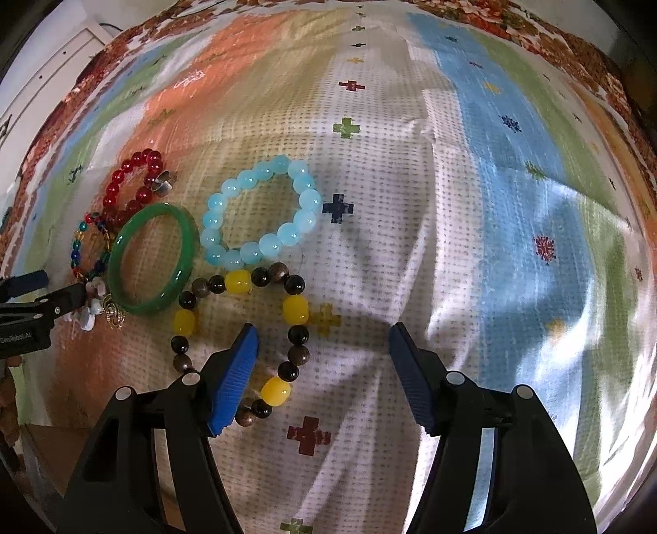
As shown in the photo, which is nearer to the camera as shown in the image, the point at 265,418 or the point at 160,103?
the point at 265,418

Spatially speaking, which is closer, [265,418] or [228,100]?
[265,418]

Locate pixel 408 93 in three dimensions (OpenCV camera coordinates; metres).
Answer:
(0.061, -0.134, 0.151)

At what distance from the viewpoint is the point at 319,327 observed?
0.11 meters

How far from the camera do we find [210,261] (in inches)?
4.90

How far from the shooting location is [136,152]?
15.8 cm

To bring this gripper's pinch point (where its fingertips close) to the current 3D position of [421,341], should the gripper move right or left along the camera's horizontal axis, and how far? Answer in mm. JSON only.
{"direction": "right", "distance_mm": 41}

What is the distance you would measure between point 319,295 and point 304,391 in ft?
0.15

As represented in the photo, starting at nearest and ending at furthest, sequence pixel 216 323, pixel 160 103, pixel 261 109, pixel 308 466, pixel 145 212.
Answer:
1. pixel 308 466
2. pixel 216 323
3. pixel 145 212
4. pixel 261 109
5. pixel 160 103

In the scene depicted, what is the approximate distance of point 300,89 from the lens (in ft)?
0.54

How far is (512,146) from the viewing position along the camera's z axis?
0.14 meters

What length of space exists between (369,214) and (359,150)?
0.04 meters

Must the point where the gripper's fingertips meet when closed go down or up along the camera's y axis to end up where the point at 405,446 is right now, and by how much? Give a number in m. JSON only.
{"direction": "down", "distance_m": 0.043}

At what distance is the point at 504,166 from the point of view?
0.13 metres

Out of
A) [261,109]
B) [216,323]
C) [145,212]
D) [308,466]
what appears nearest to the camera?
[308,466]

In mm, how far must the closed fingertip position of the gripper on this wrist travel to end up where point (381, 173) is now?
95

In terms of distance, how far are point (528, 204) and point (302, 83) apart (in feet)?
0.64

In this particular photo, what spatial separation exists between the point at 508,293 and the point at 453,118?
126 millimetres

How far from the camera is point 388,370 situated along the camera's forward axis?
0.339 feet

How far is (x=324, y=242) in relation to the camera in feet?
0.40

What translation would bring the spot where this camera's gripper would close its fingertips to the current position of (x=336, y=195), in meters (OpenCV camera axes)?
(0.003, -0.075, 0.001)

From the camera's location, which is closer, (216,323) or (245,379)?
(245,379)

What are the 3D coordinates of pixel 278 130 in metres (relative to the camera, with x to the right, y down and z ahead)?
(-0.033, -0.092, 0.148)

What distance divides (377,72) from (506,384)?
0.800ft

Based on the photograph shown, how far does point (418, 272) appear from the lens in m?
0.12

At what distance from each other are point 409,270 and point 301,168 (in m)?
0.08

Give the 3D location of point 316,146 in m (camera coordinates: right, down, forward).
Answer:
(-0.007, -0.074, 0.141)
